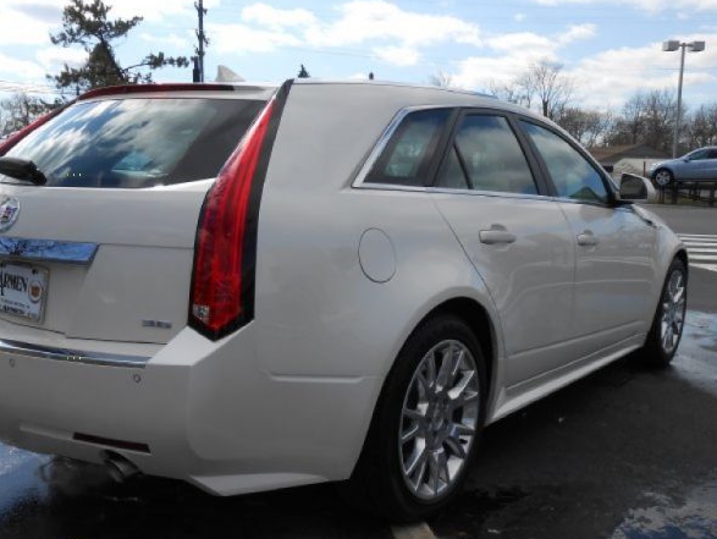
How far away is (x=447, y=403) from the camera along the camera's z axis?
3147 millimetres

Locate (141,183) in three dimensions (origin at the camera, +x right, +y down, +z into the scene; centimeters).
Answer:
(-73, -29, 260)

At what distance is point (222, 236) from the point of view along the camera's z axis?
242 cm

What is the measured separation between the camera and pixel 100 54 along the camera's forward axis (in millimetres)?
45035

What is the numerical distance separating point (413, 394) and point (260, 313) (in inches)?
31.1

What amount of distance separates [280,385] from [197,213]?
1.99 feet

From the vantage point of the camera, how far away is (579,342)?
4.24m

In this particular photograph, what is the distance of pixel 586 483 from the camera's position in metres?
3.52

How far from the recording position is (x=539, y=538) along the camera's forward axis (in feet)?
9.71

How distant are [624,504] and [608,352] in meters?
1.53

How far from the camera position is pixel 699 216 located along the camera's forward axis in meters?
25.5

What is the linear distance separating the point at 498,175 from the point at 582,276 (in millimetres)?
834

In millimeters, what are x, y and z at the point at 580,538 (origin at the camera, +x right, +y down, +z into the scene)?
(833, 1010, 2978)

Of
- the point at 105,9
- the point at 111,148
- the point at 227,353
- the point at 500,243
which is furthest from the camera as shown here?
the point at 105,9

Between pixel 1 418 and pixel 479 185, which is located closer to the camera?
pixel 1 418

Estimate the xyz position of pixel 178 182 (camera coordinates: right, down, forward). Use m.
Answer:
(-0.59, -0.29, 2.58)

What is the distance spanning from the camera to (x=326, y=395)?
2587 mm

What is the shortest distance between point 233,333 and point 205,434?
1.05 ft

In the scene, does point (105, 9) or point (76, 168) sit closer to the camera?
point (76, 168)

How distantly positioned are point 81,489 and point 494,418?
1809 millimetres

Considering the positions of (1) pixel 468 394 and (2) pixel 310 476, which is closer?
(2) pixel 310 476

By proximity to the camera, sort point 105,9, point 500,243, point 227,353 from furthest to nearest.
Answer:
point 105,9, point 500,243, point 227,353

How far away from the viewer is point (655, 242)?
5219 mm
